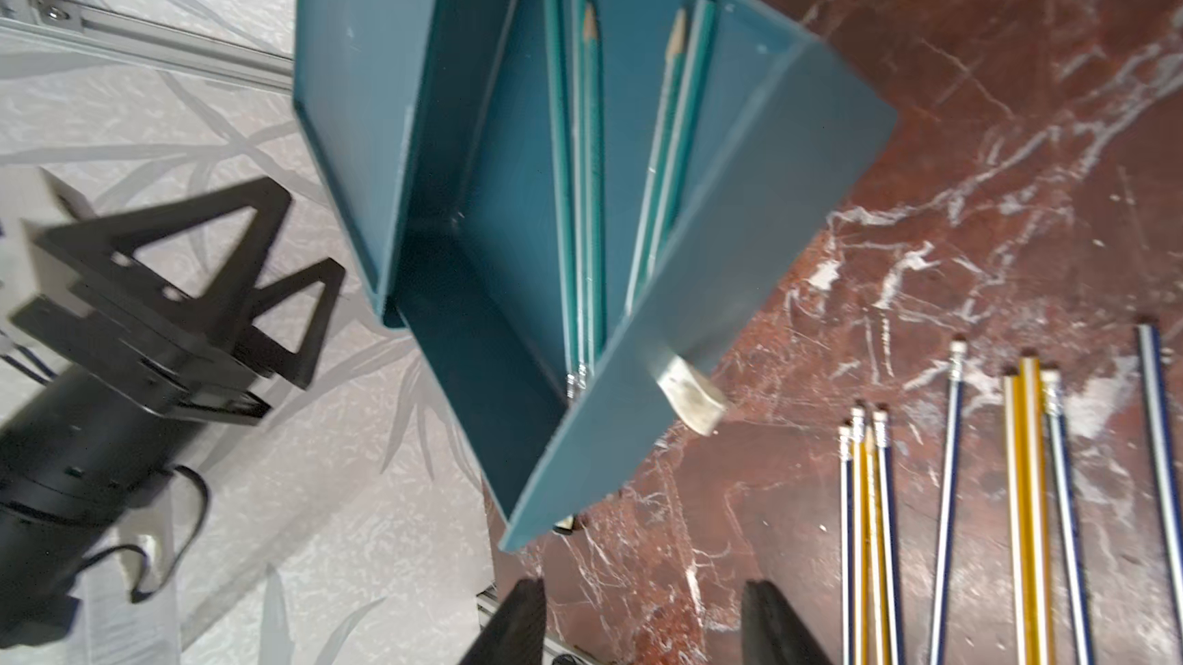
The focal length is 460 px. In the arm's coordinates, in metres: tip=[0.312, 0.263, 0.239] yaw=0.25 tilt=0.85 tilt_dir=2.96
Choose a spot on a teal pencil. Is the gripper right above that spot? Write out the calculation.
Teal pencil: pixel (567, 316)
Going straight down, the gripper lands at: (946, 394)
Error right in the image ~ -0.126 m
Error up in the image ~ 0.039 m
Image right, in the arm's axes = (cos(yaw), sin(yaw)) = (cos(0.25), sin(0.25)) = (0.969, 0.247)
Image up, in the arm's axes = (-sin(yaw), cos(yaw)) = (-0.247, 0.969)
Move = error right * image right + error up * image up = -0.126 * (0.969, 0.247) + 0.039 * (-0.247, 0.969) = (-0.132, 0.007) m
New position = tip + move = (0.312, 0.263) + (-0.132, 0.007) = (0.180, 0.270) m
Distance to move = sqrt((-0.132)**2 + 0.007**2) = 0.132 m
Lined up (within 0.02 m)? 0.132 >= 0.02, so no
